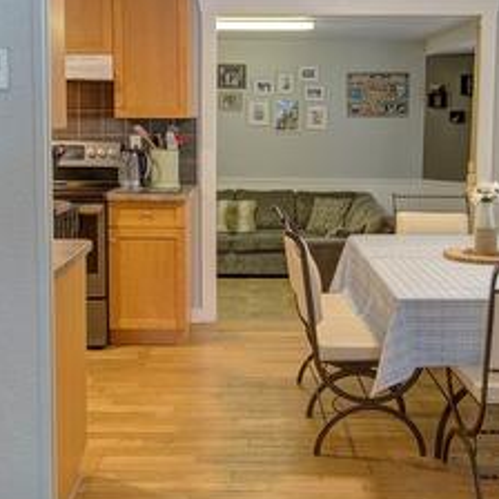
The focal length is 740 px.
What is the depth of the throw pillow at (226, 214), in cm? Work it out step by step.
Opposite edges: (226, 199), (225, 233)
Actual size ≈ 31.5 cm
Size in pixels = √((226 − 225)² + (233 − 199)²) = 34 px
Distance from the camera = focal length × actual size / size in pixels = 740 × 31.5 / 34 = 685.6 cm
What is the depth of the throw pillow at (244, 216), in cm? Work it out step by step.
Opposite edges: (244, 199), (244, 233)
Actual size ≈ 31.5 cm
Size in pixels = 233 − 199 = 34 px
Distance from the camera = focal length × actual size / size in pixels = 740 × 31.5 / 34 = 685.6 cm
